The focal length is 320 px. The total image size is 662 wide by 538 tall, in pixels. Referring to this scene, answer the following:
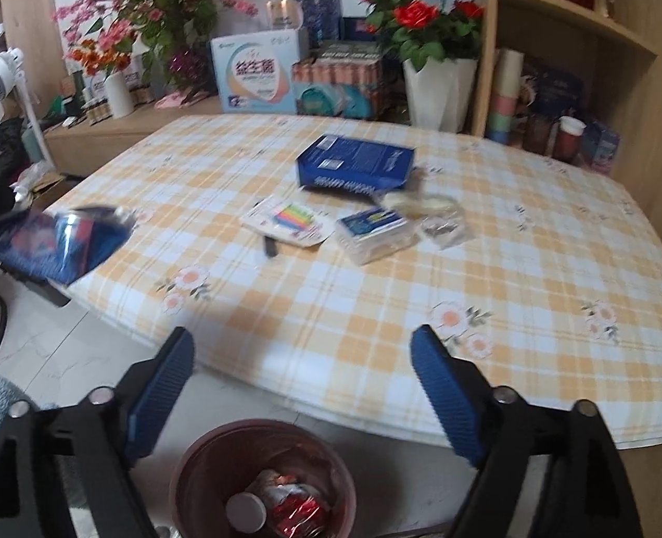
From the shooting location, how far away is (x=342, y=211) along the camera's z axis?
40.5 cm

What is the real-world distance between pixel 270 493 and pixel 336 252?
20.14 inches

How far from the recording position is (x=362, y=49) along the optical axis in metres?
0.692

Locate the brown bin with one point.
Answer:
(199, 481)

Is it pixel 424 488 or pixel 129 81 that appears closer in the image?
pixel 424 488

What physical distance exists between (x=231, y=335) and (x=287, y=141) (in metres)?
0.425

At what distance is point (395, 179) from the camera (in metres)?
0.383

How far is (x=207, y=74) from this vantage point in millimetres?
956

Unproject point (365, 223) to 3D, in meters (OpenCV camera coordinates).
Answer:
(0.037, -0.049, 0.344)

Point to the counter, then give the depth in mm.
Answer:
[537,329], 269 mm

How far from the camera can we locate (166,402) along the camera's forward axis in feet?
0.268

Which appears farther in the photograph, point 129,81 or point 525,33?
point 129,81

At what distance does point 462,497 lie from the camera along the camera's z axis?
0.532 metres

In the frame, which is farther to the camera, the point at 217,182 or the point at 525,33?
the point at 525,33

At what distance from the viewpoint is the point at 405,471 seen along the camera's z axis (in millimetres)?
592

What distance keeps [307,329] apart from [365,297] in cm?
6.4

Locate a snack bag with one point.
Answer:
(64,236)

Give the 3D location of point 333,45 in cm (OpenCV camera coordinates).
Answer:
(1.9, -60.3, 71.8)

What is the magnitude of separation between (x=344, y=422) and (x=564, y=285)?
29.1 cm

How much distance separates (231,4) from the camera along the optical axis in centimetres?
75.3

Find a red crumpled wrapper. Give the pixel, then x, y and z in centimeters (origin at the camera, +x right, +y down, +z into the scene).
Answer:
(298, 517), at (-4.8, 46.7, 46.4)
